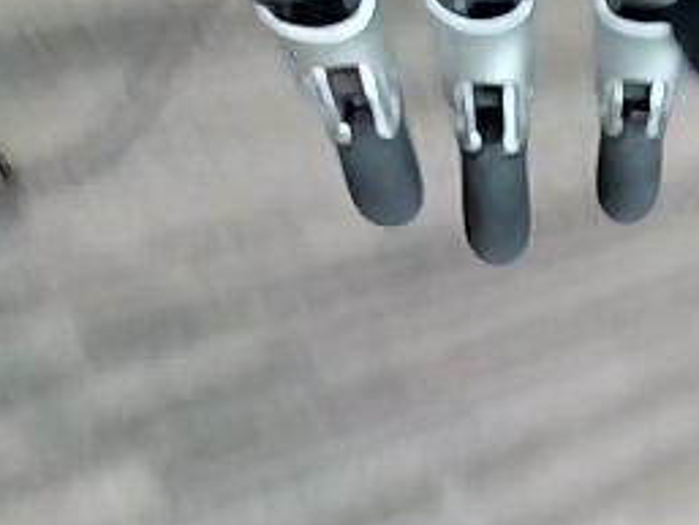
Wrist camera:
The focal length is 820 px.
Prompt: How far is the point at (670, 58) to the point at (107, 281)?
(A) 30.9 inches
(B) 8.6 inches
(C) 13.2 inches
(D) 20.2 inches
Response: D

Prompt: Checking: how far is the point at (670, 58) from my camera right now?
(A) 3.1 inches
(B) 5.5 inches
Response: B

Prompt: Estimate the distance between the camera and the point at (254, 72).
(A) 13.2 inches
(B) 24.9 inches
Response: B

